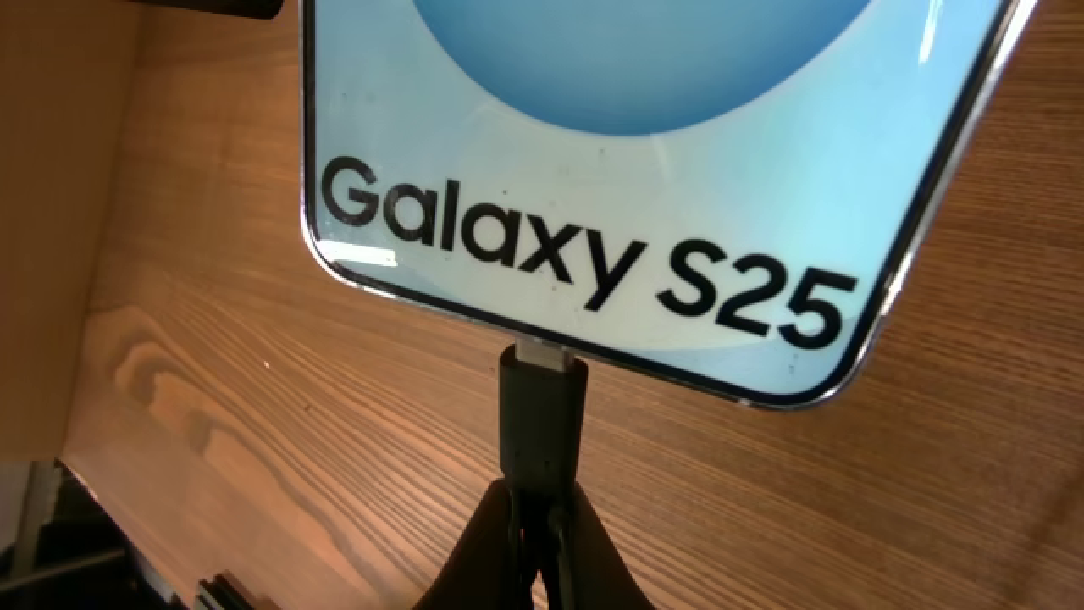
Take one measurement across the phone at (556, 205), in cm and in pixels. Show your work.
Real size: about 7.2 cm
Edges: (304, 205), (935, 205)
Apparent size = 935 - 304 = 631 px
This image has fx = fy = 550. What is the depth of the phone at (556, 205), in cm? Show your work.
Distance = focal length * real size / apparent size = 550 * 7.2 / 631 = 6.3 cm
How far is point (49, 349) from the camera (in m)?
0.671
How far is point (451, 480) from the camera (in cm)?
35.8
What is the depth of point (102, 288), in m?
0.669
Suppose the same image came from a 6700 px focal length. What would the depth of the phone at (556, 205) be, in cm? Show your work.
Distance = focal length * real size / apparent size = 6700 * 7.2 / 631 = 76.5 cm
